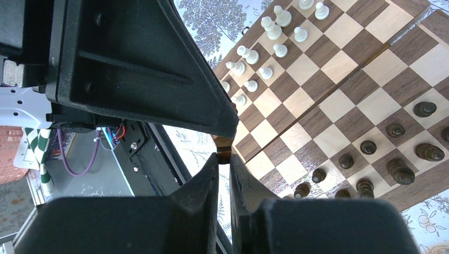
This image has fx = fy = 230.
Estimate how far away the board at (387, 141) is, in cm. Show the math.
Real size ≈ 14.2 cm
Edges: (342, 85), (431, 195)
Apparent size = √((431 − 342)² + (195 − 85)²) = 141 px
Depth = focal length × real size / apparent size = 230 × 14.2 / 141 = 23.2 cm
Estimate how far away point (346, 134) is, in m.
0.26
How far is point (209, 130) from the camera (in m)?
0.12
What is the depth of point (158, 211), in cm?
3.2
